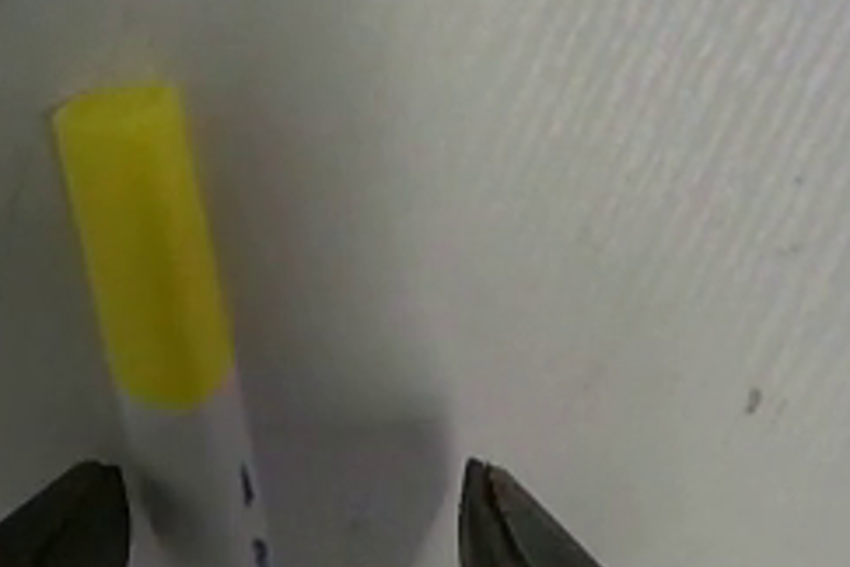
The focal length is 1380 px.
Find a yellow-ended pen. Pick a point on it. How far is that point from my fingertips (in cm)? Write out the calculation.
Where the fingertips would meet: at (289, 485), depth ≈ 14.9 cm
Yellow-ended pen: at (124, 138), depth ≈ 13.0 cm
Ahead = object depth − fingertip depth = 13.0 − 14.9 = -1.9 cm
Right of the fingertips ≈ -1.5 cm
Down from the fingertips ≈ -3.5 cm
Straight-line distance = √(ahead² + right² + down²) = √((-1.9)² + (-1.5)² + (-3.5)²) = 4.3 cm
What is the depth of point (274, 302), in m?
0.145
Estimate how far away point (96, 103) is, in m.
0.131
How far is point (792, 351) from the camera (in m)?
0.162
